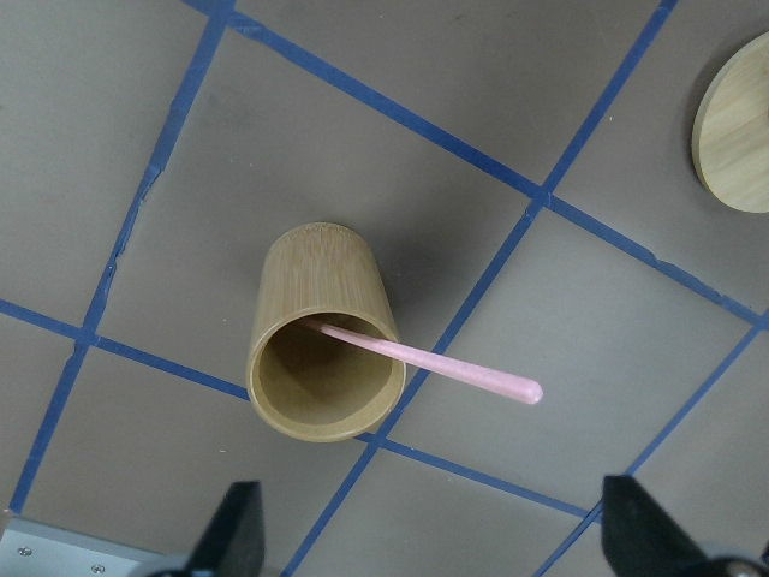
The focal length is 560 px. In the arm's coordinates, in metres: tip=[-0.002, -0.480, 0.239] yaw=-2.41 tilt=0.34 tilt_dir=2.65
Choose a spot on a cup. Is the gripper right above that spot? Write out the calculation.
Cup: pixel (321, 390)
Going straight down, the gripper lands at: (368, 257)
Error right in the image ≈ -0.034 m
Error up in the image ≈ -0.071 m
Image right, in the arm's axes = (cos(yaw), sin(yaw)) = (cos(-2.41), sin(-2.41)) = (-0.744, -0.668)
Image up, in the arm's axes = (-sin(yaw), cos(yaw)) = (0.668, -0.744)
Move = error right × image right + error up × image up = -0.034 × (-0.744, -0.668) + (-0.071) × (0.668, -0.744) = (-0.022, 0.076) m
Goal = tip + move = (-0.002, -0.480) + (-0.022, 0.076) = (-0.024, -0.404) m
Distance to move = √((-0.022)² + 0.076²) = 0.079 m
Lined up (within 0.02 m)? 0.079 ≥ 0.02, so no
